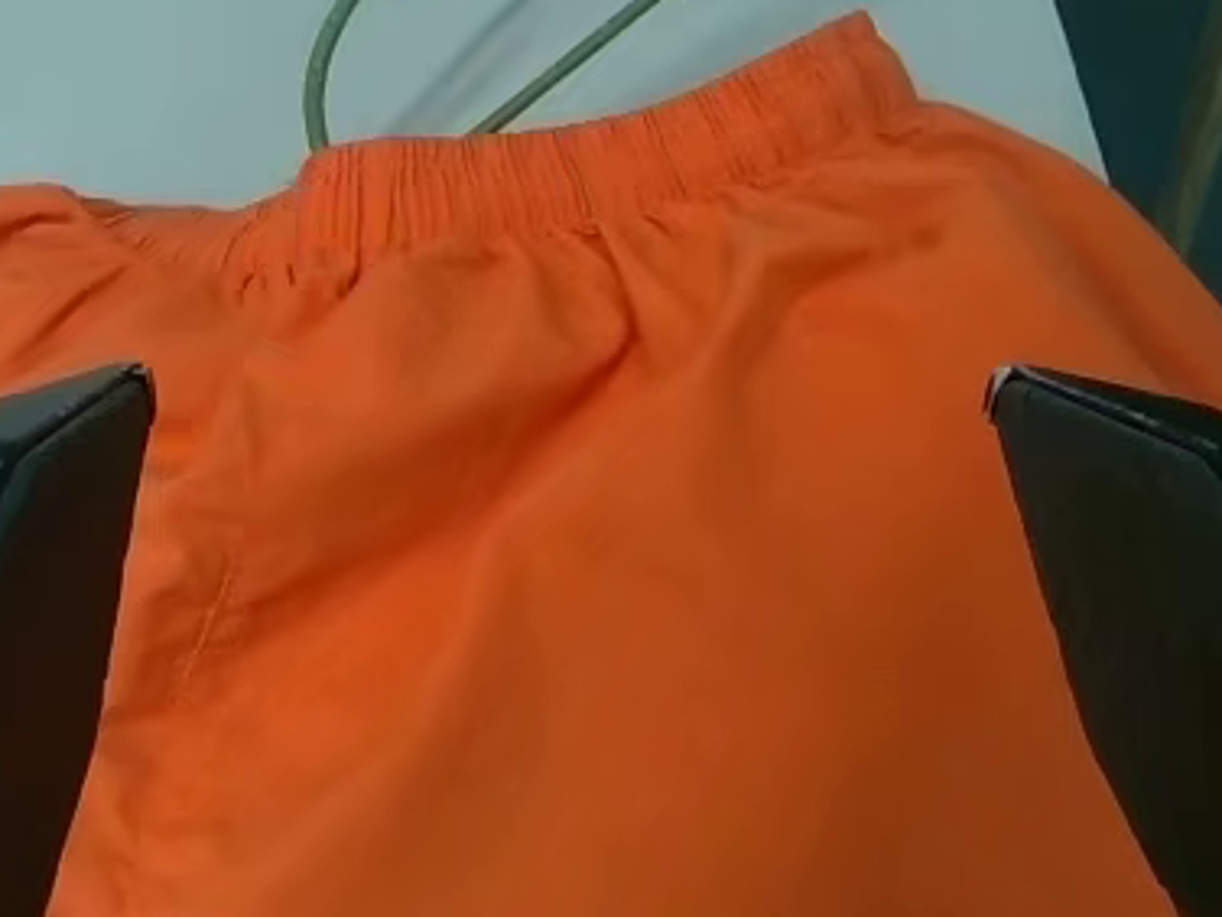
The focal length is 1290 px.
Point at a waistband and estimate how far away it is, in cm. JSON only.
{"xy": [368, 196], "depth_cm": 31.1}
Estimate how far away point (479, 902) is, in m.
0.216
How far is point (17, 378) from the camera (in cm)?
30.3
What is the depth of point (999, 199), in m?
0.243
